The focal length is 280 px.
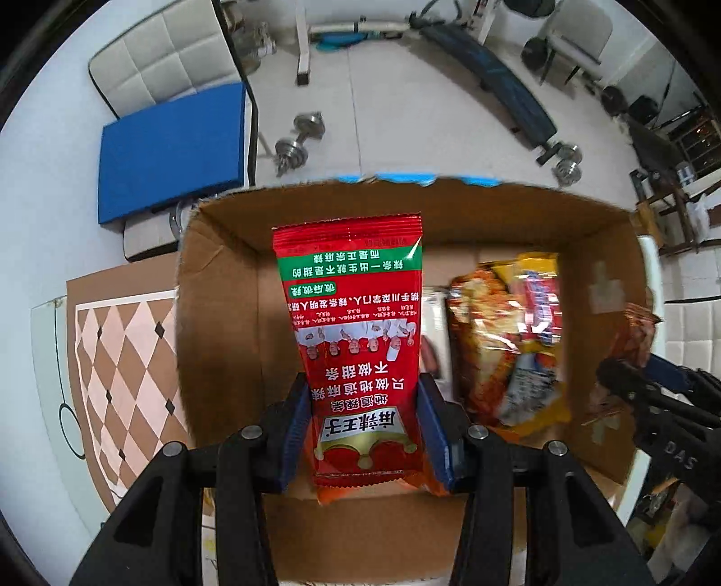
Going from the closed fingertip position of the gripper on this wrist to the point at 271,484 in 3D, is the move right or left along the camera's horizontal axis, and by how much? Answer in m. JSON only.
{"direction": "left", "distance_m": 0.024}

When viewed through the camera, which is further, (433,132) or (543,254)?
(433,132)

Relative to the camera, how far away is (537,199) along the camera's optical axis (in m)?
0.142

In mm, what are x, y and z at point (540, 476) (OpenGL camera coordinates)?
(51, -49, -55)

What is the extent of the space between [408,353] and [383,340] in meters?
0.011

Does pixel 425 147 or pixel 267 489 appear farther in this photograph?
pixel 425 147

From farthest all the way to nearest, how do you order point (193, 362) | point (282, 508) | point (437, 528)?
point (282, 508) → point (437, 528) → point (193, 362)

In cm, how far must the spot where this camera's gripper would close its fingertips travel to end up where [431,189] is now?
10.4

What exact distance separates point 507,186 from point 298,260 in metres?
0.122

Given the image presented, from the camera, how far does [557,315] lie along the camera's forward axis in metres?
0.193

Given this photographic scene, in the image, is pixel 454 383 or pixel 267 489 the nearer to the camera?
pixel 267 489

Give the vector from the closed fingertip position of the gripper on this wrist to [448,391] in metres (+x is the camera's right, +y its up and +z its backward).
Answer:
(0.067, -0.033, -0.072)

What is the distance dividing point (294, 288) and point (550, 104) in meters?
2.001

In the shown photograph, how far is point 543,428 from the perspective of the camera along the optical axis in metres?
0.225

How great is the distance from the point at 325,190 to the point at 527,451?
0.467 feet

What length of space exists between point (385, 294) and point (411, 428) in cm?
5.8

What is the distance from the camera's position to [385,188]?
0.136 meters

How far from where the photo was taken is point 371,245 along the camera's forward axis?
9.5 centimetres

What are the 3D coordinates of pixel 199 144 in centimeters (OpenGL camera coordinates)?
(-36.9, 36.2, -47.0)

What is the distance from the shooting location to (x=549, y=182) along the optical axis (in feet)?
3.379

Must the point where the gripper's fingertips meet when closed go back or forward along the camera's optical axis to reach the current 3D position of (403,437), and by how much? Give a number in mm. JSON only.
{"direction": "back", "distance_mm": 22}

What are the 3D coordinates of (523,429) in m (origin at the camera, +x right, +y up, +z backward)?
(0.145, -0.113, -0.201)

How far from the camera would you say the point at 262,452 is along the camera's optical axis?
67mm

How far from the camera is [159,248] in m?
0.536

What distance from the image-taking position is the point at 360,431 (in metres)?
0.107

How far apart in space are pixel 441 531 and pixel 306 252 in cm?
22.4

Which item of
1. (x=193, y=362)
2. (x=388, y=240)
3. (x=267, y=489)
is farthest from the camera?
(x=193, y=362)
